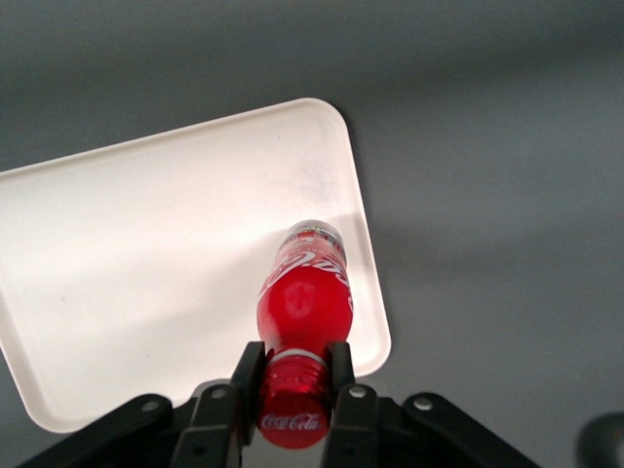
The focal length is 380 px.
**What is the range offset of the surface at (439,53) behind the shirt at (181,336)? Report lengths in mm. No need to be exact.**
not in this picture

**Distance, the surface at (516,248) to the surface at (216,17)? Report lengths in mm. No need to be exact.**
343

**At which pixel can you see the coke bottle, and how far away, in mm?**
(304,297), 173 millimeters

